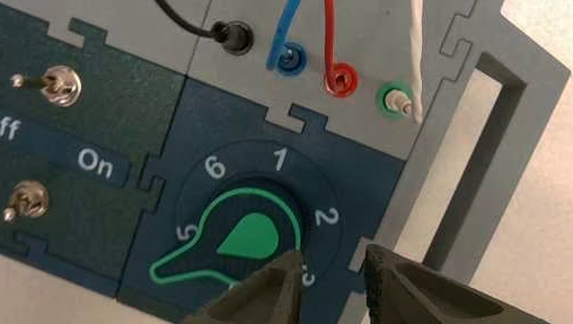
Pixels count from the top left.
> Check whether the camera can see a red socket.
Yes
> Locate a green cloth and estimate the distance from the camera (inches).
I can't see the green cloth here.
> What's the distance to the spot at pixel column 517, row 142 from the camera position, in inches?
7.6 inches
